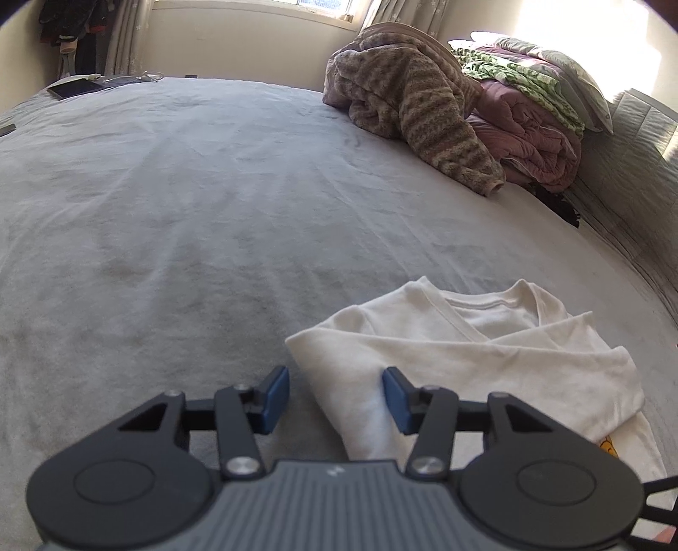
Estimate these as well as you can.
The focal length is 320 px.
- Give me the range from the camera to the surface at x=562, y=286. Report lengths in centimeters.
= 38.0
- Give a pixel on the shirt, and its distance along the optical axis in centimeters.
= x=487, y=360, 19.5 cm
